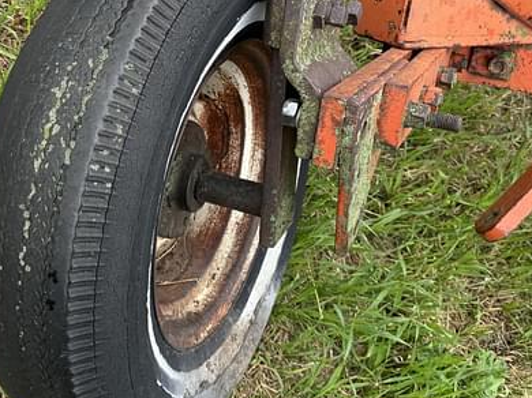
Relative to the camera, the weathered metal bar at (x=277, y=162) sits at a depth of 111.6 centimetres.
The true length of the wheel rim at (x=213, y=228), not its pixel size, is 38.4 centimetres.
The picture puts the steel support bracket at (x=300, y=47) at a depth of 106.8 centimetres.
